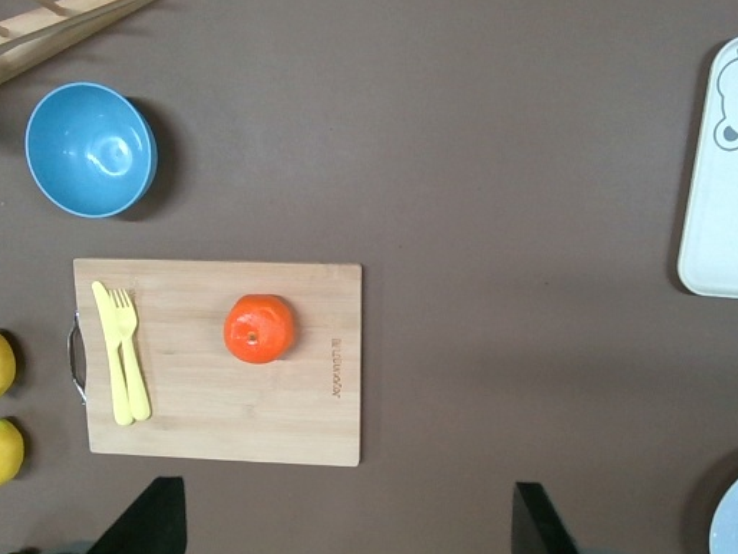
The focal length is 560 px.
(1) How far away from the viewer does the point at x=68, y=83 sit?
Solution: The point at x=68, y=83 sits about 57.6 centimeters away.
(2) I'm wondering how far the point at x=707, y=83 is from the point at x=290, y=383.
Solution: 55.0 centimeters or so.
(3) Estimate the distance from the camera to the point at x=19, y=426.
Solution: About 68.7 centimeters.
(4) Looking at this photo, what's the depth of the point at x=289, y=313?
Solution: About 60.3 centimeters from the camera.
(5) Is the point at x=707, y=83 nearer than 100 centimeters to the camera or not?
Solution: yes
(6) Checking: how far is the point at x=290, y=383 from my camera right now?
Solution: I'd estimate 64.0 centimeters.
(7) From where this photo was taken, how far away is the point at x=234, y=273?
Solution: It's about 62.6 centimeters away.
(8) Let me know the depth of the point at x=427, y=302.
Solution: 62.5 centimeters or so.
